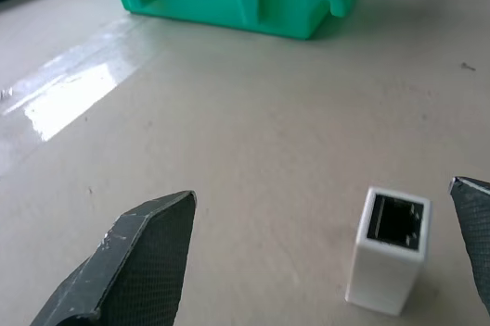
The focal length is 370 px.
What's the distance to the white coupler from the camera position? about 9.0 cm
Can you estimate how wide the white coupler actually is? about 1.7 cm
